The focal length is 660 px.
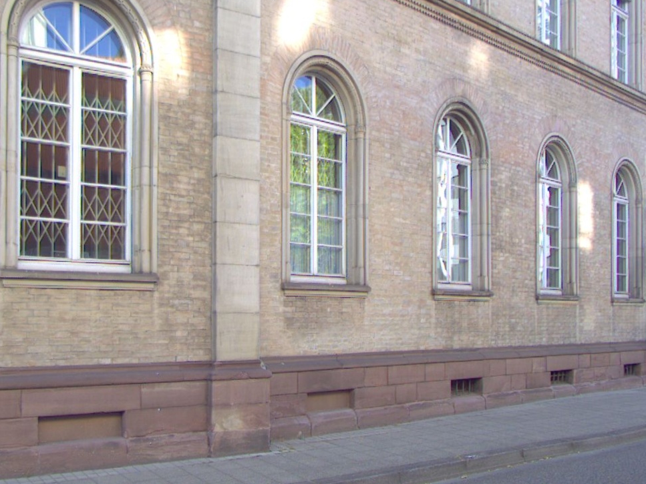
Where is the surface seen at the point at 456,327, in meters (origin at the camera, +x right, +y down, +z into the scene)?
(2.02, 1.28, 10.53)

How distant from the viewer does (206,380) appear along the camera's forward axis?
660 cm

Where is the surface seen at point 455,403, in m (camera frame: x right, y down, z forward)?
(1.95, 2.32, 10.08)

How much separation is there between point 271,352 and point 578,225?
26.9ft

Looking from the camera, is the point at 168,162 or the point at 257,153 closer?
the point at 168,162

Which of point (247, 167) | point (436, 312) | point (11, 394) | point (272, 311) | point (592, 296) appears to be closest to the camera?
point (11, 394)

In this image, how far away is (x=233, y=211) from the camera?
7.02 meters

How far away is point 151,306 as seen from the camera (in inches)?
255

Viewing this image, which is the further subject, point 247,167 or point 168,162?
point 247,167

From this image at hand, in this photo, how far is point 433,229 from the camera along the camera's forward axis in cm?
1081

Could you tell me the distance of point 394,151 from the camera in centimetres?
963

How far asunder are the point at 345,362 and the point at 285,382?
104 cm

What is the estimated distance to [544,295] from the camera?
1245 cm

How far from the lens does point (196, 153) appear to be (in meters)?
6.87

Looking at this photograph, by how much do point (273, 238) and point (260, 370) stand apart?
163 cm

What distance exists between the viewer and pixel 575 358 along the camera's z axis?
1306cm

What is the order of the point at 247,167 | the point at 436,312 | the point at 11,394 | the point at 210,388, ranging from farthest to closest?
the point at 436,312, the point at 247,167, the point at 210,388, the point at 11,394

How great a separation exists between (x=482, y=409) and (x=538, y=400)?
60.2 inches

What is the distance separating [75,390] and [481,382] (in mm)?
6931

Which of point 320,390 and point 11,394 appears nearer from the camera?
point 11,394

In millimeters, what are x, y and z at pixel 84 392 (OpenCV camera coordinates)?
(-2230, 1346, 5841)

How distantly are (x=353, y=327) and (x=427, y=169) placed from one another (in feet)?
8.99

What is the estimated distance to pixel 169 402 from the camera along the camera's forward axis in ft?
20.9
